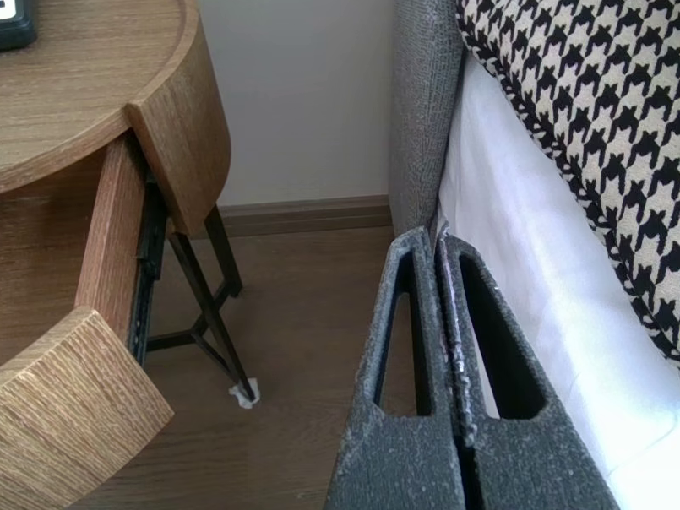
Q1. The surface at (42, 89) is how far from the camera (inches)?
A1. around 16.3 inches

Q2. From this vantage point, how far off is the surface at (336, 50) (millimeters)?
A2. around 735 millimeters

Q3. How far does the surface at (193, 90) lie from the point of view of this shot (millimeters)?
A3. around 430 millimeters

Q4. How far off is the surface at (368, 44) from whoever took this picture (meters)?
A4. around 0.725 meters

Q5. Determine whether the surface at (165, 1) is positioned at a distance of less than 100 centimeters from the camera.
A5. yes

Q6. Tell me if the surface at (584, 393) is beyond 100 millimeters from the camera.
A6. yes

